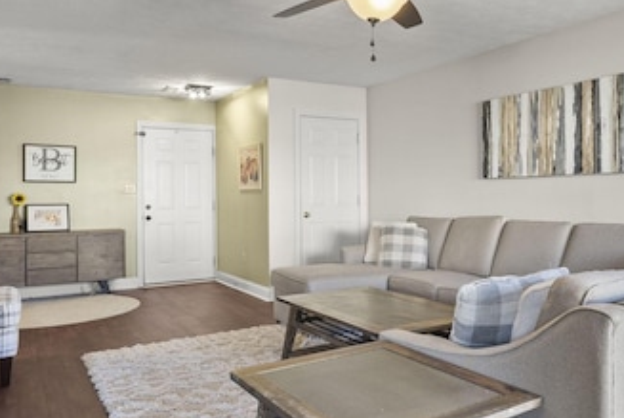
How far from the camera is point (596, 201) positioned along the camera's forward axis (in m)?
3.80

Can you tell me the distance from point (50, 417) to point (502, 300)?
249 cm

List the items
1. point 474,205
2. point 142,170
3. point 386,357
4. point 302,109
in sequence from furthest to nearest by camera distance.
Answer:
point 142,170 → point 302,109 → point 474,205 → point 386,357

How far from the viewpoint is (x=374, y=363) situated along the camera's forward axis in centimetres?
169

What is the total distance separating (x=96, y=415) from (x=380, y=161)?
154 inches

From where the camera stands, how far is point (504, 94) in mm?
4500

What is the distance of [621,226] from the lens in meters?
3.45

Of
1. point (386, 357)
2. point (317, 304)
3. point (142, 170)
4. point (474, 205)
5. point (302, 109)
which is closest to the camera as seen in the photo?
point (386, 357)

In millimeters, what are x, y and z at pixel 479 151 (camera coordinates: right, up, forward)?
(1496, 510, 4769)

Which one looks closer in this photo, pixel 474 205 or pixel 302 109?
pixel 474 205

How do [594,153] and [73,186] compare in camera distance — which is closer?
[594,153]

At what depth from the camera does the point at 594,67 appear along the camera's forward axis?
3750mm

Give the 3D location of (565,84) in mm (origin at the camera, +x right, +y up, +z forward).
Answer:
(1909, 932, 3961)

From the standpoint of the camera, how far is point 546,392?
136 centimetres

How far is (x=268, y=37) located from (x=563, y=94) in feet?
7.50

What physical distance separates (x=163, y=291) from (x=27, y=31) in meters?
3.33

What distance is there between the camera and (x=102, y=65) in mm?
5365

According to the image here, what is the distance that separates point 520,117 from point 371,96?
2227 mm

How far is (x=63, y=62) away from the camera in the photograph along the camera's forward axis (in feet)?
17.2

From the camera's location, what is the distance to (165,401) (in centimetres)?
312

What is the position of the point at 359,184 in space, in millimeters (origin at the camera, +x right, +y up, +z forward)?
(564, 289, 6294)

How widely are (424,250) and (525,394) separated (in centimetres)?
350

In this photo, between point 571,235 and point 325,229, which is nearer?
point 571,235
